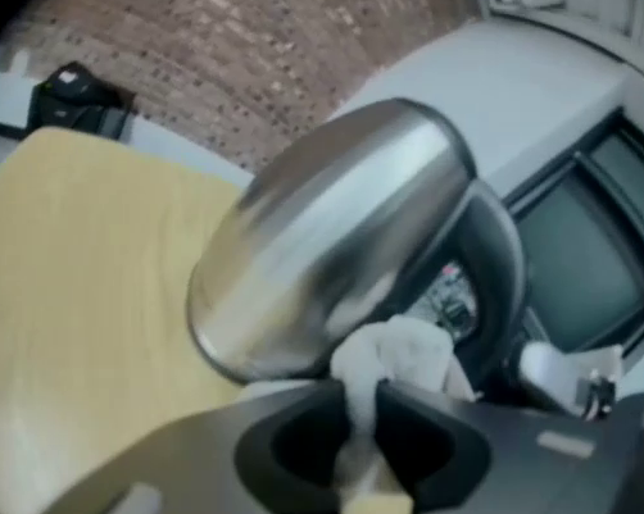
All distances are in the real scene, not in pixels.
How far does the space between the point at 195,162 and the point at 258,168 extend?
44.3 centimetres

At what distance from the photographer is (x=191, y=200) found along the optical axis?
0.26 m

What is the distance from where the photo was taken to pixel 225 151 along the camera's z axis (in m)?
1.25

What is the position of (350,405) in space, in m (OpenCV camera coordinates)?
(0.012, 0.077, 0.082)

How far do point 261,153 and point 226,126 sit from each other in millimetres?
302

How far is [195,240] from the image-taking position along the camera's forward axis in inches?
9.00

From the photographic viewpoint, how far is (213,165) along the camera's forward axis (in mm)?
1282

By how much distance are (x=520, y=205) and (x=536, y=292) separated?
19.26 inches

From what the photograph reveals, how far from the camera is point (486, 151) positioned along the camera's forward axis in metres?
0.53

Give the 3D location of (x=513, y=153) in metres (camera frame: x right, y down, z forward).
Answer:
(0.659, -0.415, 0.462)

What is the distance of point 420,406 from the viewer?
0.179 ft

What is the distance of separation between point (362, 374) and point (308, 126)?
157.1 centimetres

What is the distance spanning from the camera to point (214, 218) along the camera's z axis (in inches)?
10.98

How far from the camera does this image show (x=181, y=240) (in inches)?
8.35

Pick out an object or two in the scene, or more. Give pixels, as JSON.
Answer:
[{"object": "cloth", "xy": [400, 349]}, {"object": "kettle", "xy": [318, 240]}]
